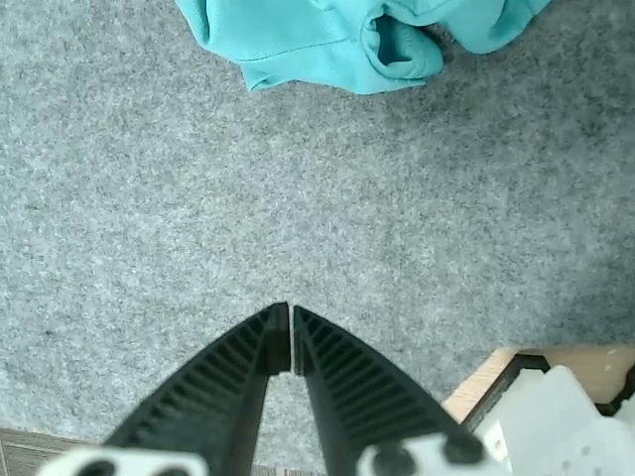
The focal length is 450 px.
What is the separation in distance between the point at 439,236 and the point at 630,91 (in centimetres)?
10.0

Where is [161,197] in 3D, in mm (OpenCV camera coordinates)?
(-86, -23, 249)

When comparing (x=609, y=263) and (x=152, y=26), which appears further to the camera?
(x=152, y=26)

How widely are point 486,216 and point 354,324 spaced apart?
0.287 feet

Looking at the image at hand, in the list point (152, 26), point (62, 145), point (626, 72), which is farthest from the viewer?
point (62, 145)

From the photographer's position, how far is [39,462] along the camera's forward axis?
1.262m

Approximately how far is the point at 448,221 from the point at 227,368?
15.0cm

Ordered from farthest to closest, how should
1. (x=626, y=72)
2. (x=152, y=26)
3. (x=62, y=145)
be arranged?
1. (x=62, y=145)
2. (x=152, y=26)
3. (x=626, y=72)

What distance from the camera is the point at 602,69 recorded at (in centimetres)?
19.1

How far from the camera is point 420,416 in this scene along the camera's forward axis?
3.25 inches

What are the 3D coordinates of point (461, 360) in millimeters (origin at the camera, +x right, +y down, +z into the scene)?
(75, 62, 230)

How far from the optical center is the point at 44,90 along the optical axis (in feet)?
0.821

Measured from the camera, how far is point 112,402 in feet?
0.946

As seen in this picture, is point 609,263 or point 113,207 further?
point 113,207

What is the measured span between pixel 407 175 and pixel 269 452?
0.602 ft

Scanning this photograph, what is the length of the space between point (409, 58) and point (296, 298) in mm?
133

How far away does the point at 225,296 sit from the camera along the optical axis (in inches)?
10.03

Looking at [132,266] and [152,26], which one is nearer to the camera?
[152,26]

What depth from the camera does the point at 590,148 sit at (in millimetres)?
199

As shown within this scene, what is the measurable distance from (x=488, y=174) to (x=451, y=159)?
0.060ft

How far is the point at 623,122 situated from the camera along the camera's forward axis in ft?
0.635

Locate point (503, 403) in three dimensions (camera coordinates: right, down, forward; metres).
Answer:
(0.091, 0.080, 0.219)

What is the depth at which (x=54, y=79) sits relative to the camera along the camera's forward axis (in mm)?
248
